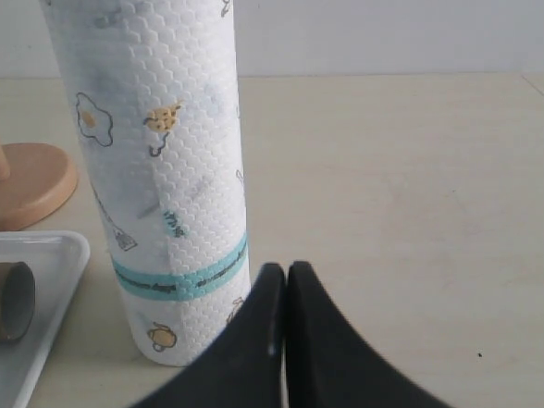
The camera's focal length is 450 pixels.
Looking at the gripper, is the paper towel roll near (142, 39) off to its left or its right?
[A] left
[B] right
[A] left
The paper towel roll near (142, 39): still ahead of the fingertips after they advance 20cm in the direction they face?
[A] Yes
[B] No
[B] No
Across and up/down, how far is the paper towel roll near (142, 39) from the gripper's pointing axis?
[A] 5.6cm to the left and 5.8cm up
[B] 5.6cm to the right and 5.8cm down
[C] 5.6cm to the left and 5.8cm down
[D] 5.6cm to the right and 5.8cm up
[A] 5.6cm to the left and 5.8cm up
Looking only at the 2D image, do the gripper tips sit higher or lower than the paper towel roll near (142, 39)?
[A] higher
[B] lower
[B] lower
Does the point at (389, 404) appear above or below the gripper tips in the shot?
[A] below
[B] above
[A] below
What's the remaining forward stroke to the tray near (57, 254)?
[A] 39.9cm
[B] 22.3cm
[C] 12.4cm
[B] 22.3cm
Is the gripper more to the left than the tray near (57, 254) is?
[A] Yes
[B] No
[B] No
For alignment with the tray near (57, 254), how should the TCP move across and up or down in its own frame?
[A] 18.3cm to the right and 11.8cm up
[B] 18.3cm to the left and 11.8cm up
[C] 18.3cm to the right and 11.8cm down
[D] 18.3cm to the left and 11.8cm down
[D] 18.3cm to the left and 11.8cm down
